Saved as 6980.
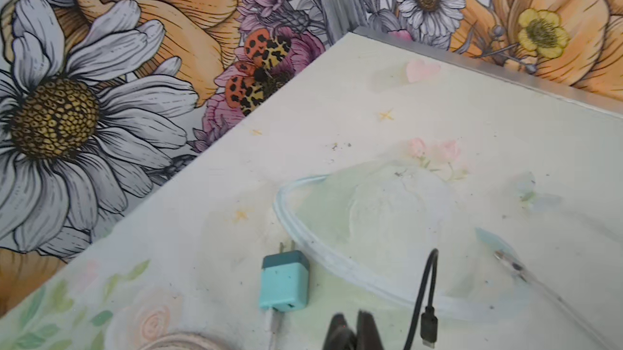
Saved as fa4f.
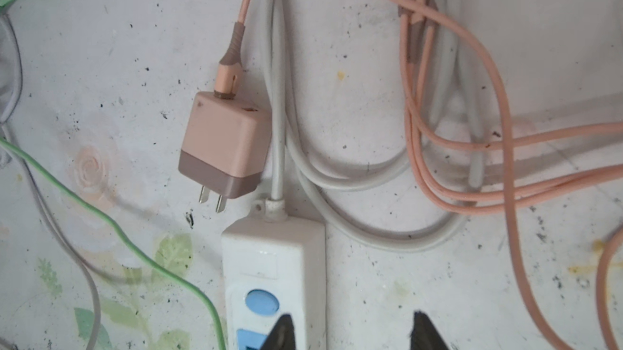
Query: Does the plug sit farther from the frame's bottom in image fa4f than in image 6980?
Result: yes
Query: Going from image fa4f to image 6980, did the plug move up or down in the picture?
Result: down
